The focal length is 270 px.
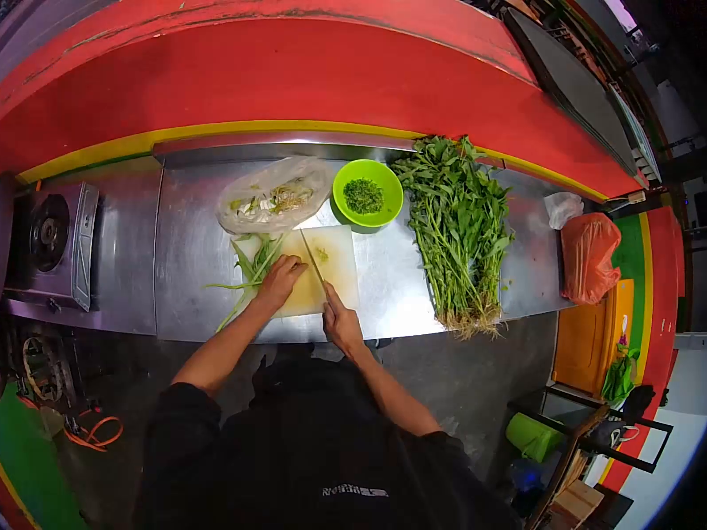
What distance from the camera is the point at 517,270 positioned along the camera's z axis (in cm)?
80.0

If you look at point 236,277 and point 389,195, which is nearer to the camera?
point 236,277

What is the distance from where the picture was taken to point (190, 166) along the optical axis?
0.606 m

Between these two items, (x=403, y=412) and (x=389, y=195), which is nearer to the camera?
(x=403, y=412)

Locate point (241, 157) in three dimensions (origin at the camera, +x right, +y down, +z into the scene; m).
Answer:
(-0.298, -0.295, 0.652)

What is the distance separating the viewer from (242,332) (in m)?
0.448

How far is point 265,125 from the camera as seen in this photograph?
0.555 metres

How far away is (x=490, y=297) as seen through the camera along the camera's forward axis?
2.247 ft

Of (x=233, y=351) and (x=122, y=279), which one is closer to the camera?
(x=233, y=351)

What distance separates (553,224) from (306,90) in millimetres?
968

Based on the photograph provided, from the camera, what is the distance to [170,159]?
0.585m

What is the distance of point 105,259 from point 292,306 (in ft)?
1.837

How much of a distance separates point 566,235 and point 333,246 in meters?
0.924

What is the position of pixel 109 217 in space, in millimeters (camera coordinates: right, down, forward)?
(-696, -141, 533)

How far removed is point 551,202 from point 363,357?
91.9 centimetres

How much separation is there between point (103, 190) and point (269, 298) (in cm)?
64.5

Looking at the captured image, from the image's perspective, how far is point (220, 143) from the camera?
0.565 metres

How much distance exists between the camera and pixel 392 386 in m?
0.462

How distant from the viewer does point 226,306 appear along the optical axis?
585mm

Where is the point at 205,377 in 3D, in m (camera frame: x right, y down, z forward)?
(-0.221, 0.175, 0.343)

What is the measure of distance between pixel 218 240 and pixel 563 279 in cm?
127.1
